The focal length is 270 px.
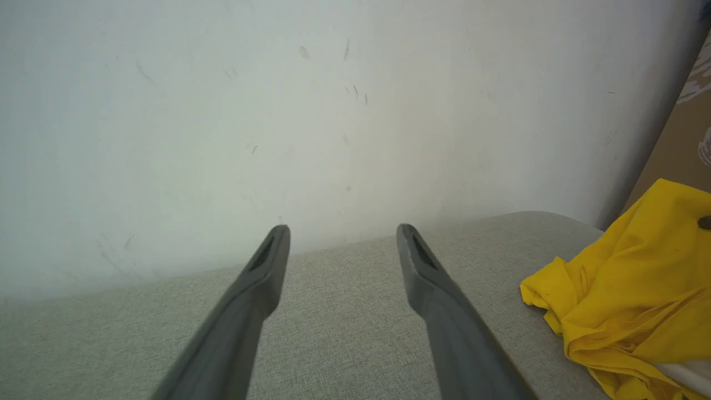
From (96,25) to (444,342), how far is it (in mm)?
457

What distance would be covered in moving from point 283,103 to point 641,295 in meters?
0.445

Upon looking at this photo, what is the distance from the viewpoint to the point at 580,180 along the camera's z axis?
0.726 meters

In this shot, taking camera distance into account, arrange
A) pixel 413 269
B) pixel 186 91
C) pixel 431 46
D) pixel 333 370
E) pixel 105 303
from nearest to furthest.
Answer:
pixel 413 269, pixel 333 370, pixel 105 303, pixel 186 91, pixel 431 46

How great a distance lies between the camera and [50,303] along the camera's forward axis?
0.293 metres

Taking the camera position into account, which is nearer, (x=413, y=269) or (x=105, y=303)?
(x=413, y=269)

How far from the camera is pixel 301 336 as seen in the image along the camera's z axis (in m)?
0.247

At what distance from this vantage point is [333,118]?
0.435 meters

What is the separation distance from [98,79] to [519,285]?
560 mm

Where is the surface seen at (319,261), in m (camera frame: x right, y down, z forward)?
(-0.046, 0.091, 0.366)

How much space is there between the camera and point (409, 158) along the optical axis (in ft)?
1.690

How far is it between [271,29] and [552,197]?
75.8 cm

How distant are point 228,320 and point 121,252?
1.565ft

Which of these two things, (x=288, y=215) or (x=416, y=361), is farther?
(x=288, y=215)

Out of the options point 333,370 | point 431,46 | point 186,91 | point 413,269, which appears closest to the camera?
point 413,269

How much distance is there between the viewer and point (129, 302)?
0.296 meters

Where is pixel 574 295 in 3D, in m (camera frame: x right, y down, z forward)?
(0.210, 0.097, 0.254)

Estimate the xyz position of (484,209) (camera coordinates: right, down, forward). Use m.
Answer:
(0.304, 0.039, 0.642)

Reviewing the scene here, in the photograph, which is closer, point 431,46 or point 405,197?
point 431,46

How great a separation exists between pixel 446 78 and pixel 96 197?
566 mm

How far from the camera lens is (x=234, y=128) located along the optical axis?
1.293ft

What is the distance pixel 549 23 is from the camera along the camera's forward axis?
496 millimetres

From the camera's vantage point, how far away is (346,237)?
539 mm
